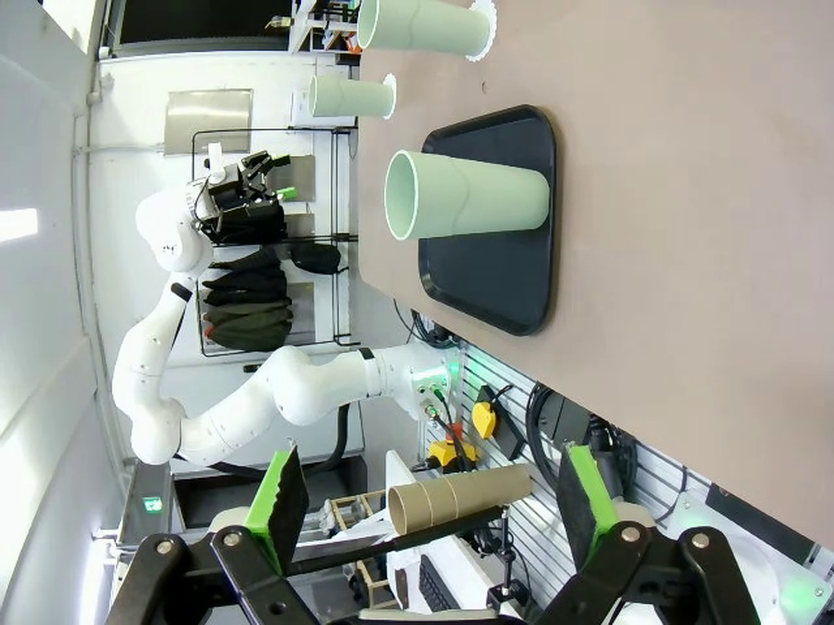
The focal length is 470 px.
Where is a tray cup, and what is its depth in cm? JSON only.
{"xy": [471, 198], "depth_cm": 42.7}
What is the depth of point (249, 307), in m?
3.841
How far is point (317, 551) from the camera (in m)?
0.734
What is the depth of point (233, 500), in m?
5.068
